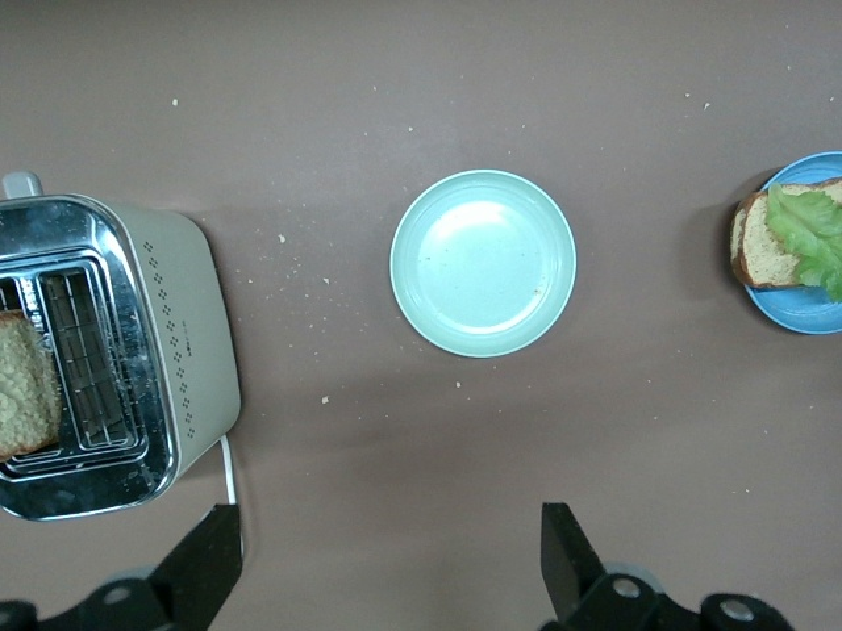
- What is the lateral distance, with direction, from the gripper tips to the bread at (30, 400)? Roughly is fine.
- left 29 cm
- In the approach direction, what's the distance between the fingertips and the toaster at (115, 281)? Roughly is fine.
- around 22 cm
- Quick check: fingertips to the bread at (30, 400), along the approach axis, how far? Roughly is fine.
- around 22 cm
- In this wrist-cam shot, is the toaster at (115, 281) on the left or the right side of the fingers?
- left
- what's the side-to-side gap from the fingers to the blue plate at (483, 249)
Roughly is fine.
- right 7 cm
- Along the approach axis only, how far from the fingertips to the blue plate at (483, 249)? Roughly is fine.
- around 41 cm
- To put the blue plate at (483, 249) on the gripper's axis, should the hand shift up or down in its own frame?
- up
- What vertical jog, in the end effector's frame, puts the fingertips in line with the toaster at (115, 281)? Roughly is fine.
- up 7 cm
